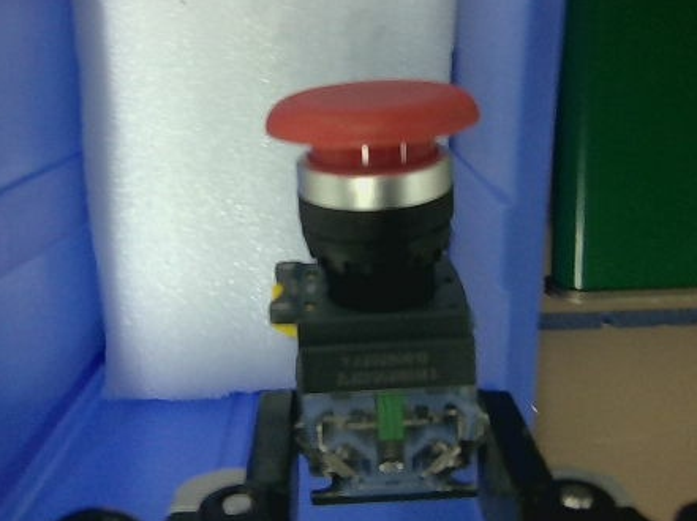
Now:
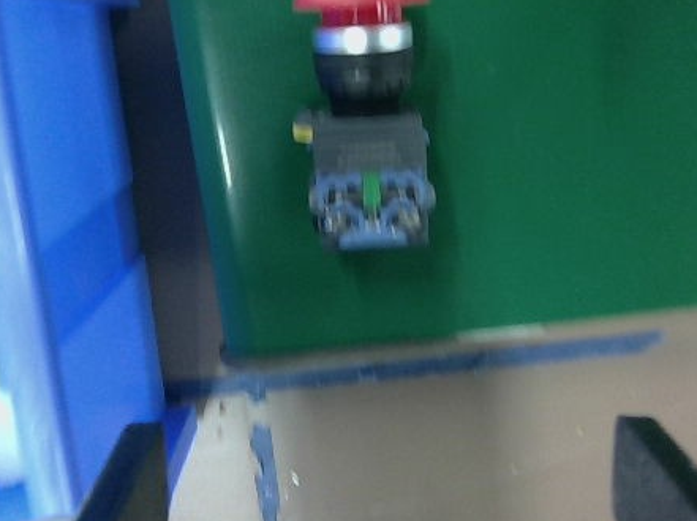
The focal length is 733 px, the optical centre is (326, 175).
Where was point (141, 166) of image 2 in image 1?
hidden
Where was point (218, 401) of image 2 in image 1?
hidden
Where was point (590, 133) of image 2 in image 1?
out of view
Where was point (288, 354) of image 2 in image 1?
[620, 287]
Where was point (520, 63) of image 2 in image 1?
out of view
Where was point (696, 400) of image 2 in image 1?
out of view
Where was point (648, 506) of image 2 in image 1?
on the gripper
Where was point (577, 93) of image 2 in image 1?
out of view
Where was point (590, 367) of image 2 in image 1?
out of view
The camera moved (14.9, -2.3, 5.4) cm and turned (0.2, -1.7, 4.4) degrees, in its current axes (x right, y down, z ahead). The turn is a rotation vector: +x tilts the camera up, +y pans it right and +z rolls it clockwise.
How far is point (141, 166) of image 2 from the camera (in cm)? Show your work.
In image 1: hidden, so can't triangulate
Depth by eye ≈ 31.1 cm
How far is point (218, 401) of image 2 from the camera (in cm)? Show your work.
In image 1: hidden, so can't triangulate
Depth by eye ≈ 33.2 cm
